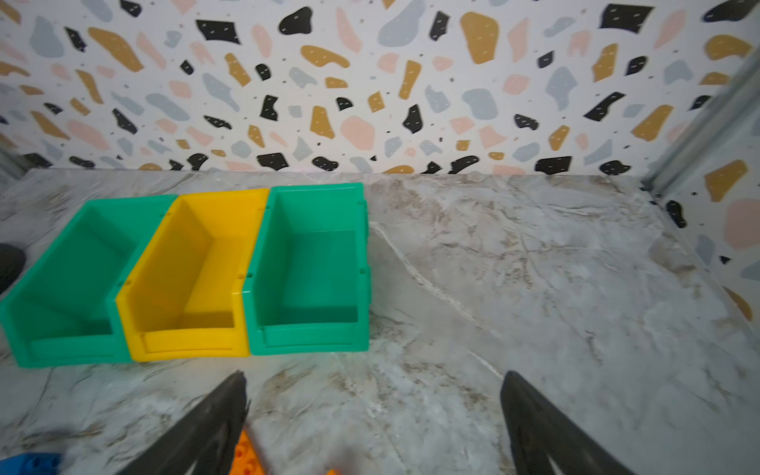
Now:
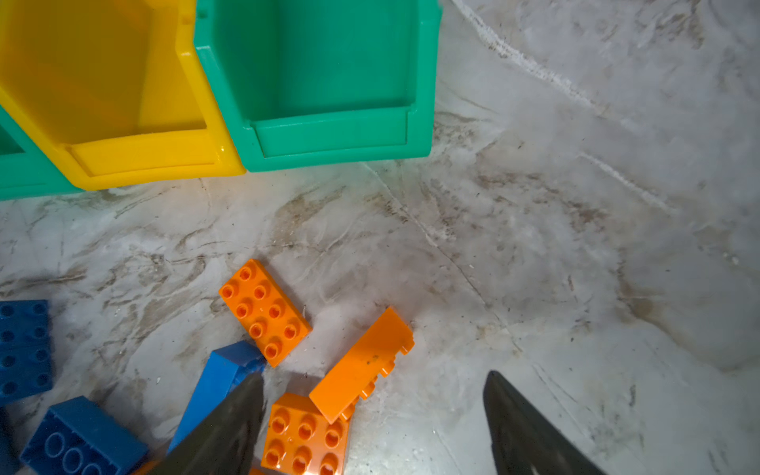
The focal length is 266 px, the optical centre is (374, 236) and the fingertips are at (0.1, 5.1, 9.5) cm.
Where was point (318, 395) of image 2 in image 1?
out of view
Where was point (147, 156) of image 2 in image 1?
[190, 342]
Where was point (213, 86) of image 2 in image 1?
[245, 309]
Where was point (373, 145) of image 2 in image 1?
[332, 343]
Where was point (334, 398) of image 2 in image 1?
out of view
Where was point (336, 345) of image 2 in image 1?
out of view
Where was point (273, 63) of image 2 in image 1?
[281, 280]
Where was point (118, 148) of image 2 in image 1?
[173, 336]
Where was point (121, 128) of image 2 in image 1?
[173, 316]
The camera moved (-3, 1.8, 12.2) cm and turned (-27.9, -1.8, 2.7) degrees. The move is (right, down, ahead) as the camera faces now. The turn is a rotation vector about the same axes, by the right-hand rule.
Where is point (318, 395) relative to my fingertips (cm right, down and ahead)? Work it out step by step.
In image 1: out of view, so can't triangulate
Depth by eye: about 14.8 cm
Right of the camera: about -3.1 cm
Down from the camera: about 8.3 cm
Offset = (right, down, depth) - fingertips = (-3.1, 8.3, 14.8) - (0.1, 5.1, 9.5) = (-3.2, 3.2, 5.3) cm
Is that point where the fingertips would close? no
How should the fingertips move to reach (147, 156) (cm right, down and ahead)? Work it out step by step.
In image 1: (190, 342)
Lens distortion: small
Corrected for the turn = (190, 342) rotated by (27.9, 1.8, -2.7) degrees = (216, 214)
Parallax in x = 216 - 147 = 69 px
Pixels from centre = 216 - 374 = -158 px
Depth = (focal length * move right - pixels from centre * move ahead) / parallax = (266 * (-3) - (-158) * 12.2) / 69 = (-798 - (-1927.6)) / 69 = 1129.6 / 69 = 16.4 cm
Right of the camera: about -14.0 cm
Down from the camera: about -4.6 cm
Offset = (right, down, depth) - fingertips = (-14.0, -4.6, 16.4) - (0.1, 5.1, 9.5) = (-14.1, -9.7, 6.9) cm
Is that point where the fingertips would close? no
